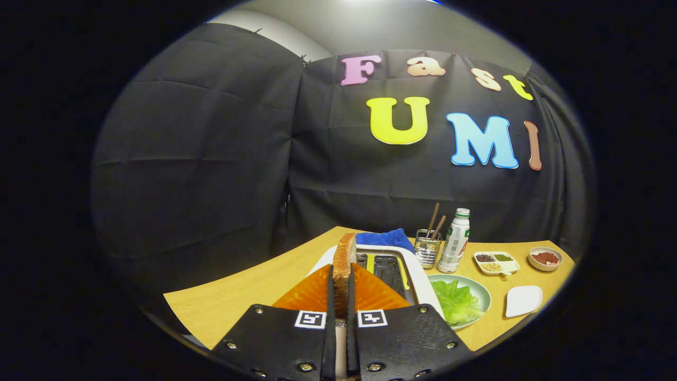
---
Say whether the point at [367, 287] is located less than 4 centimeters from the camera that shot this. Nope.
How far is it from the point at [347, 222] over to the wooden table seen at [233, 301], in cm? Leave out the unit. 70.7
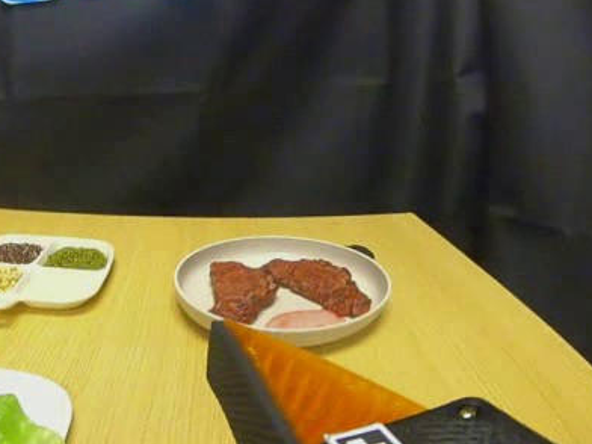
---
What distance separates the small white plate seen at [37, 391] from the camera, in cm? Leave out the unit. 29.4
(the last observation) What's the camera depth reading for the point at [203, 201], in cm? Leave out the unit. 81.5
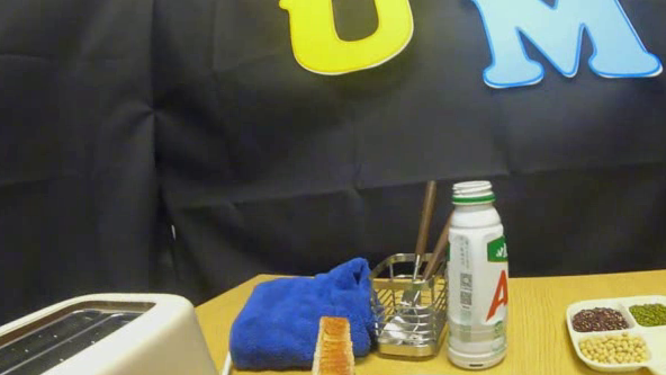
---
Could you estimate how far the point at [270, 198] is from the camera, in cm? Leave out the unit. 85.0
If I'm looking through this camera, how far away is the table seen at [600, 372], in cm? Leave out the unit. 23.6
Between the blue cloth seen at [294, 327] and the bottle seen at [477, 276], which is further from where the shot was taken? blue cloth
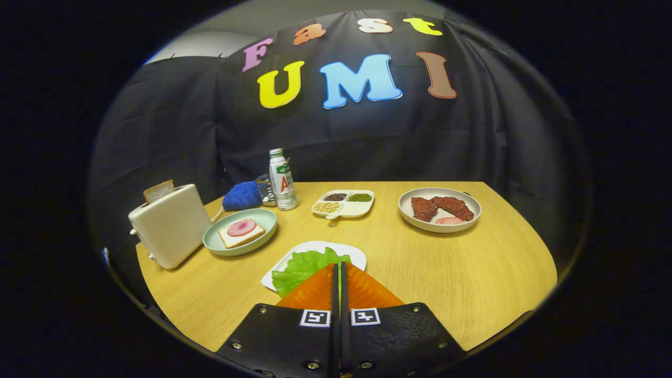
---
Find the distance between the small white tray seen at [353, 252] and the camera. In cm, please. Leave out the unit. 28.0
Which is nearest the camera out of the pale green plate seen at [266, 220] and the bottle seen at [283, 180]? pale green plate
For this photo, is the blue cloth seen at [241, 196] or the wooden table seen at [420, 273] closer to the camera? wooden table
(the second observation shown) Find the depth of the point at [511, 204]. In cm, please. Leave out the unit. 84.3
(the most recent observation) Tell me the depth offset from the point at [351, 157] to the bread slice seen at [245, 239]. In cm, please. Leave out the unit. -43.3
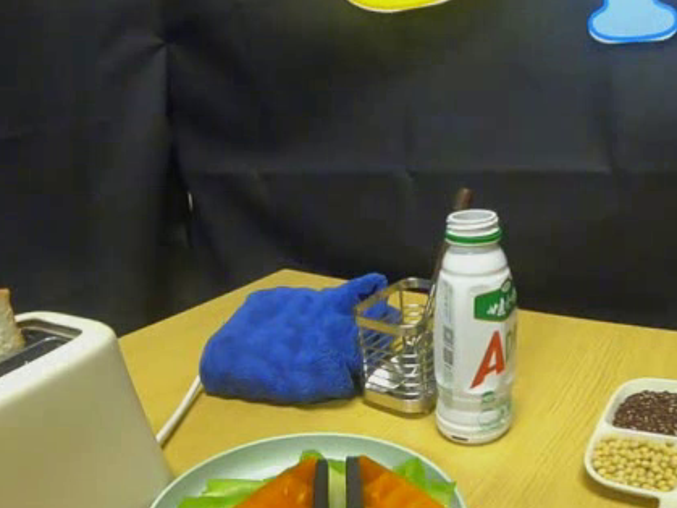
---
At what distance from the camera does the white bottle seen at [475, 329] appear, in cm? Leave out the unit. 36.6
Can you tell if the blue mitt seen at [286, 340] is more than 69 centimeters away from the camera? Nope.
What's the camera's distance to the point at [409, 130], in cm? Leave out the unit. 77.5
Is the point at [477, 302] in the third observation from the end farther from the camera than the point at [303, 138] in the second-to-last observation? Nope.
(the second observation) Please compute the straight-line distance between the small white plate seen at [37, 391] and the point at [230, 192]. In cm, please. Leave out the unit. 56.5
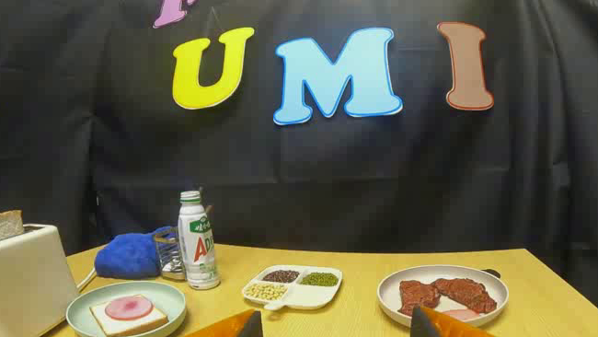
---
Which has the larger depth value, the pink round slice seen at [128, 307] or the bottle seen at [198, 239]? bottle
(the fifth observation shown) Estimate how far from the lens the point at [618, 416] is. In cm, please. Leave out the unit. 37.1
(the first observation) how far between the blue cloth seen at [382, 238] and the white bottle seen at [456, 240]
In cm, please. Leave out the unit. 21.5
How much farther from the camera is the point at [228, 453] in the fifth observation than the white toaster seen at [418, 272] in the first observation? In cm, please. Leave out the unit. 21.0
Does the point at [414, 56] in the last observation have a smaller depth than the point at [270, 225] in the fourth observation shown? Nope.
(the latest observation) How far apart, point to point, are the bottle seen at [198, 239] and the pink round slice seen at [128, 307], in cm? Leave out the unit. 19.6
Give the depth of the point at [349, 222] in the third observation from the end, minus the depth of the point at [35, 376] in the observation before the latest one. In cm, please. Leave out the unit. 15.5
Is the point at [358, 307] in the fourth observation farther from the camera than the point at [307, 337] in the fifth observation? Nope.
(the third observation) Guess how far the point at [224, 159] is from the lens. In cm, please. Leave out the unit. 91.0
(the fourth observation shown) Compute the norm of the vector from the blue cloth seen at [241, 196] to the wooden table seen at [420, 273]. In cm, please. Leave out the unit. 59.7
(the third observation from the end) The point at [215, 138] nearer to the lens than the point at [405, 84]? Nope.
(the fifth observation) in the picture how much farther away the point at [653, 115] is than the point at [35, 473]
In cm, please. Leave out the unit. 31.3
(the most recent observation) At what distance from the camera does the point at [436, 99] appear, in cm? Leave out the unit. 73.4
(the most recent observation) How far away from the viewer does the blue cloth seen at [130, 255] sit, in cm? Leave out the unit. 56.3
